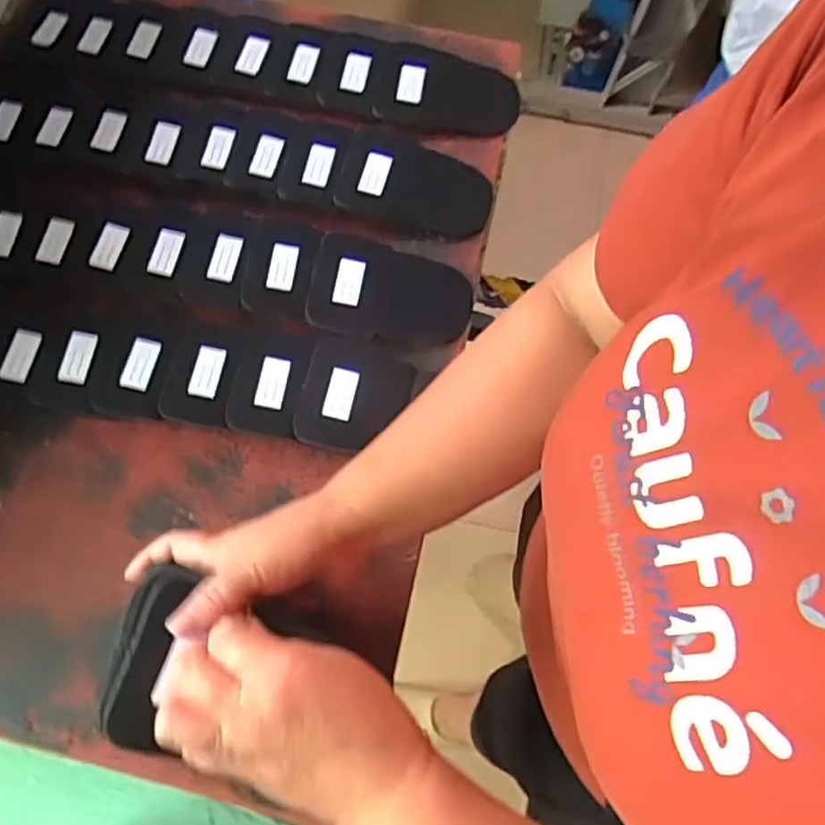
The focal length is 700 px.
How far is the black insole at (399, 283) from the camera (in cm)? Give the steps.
Endpoints: (311, 275), (471, 311)
Physical size ≈ 13.7 cm
Apparent size = √((471 - 311)² + (311 - 275)²) = 164 px
Depth = focal length × physical size / apparent size = 700 × 13.7 / 164 = 58.5 cm
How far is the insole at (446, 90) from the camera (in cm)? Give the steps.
Endpoints: (383, 74), (518, 116)
Physical size ≈ 13.2 cm
Apparent size = √((518 - 383)² + (116 - 74)²) = 141 px
Depth = focal length × physical size / apparent size = 700 × 13.2 / 141 = 65.5 cm
